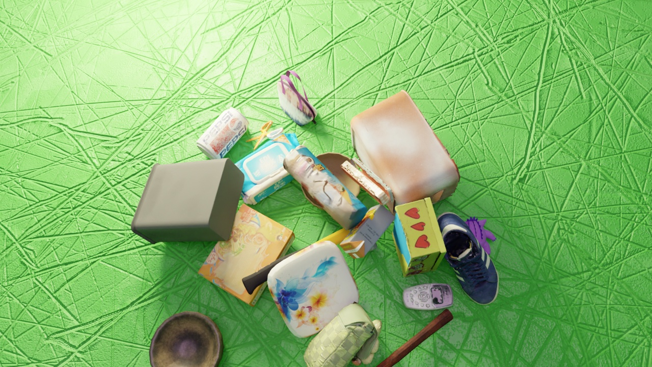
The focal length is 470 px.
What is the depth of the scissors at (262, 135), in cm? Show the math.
Edges: (248, 142), (271, 120)
Physical size across the view ≈ 8.4 cm
Size in pixels = √((271 - 248)² + (142 - 120)²) = 32 px
Distance = focal length × physical size / size in pixels = 470 × 8.4 / 32 = 123.4 cm
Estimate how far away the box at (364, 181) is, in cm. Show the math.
Edges: (345, 160), (393, 205)
Physical size across the view ≈ 15.2 cm
Size in pixels = √((393 - 345)² + (205 - 160)²) = 66 px
Distance = focal length × physical size / size in pixels = 470 × 15.2 / 66 = 108.2 cm
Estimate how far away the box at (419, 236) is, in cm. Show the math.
Edges: (407, 203), (426, 272)
Physical size across the view ≈ 15.7 cm
Size in pixels = √((426 - 407)² + (272 - 203)²) = 72 px
Distance = focal length × physical size / size in pixels = 470 × 15.7 / 72 = 102.5 cm
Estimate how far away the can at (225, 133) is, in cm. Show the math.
Edges: (241, 113), (205, 154)
Physical size across the view ≈ 14.4 cm
Size in pixels = √((241 - 205)² + (154 - 113)²) = 55 px
Distance = focal length × physical size / size in pixels = 470 × 14.4 / 55 = 123.1 cm
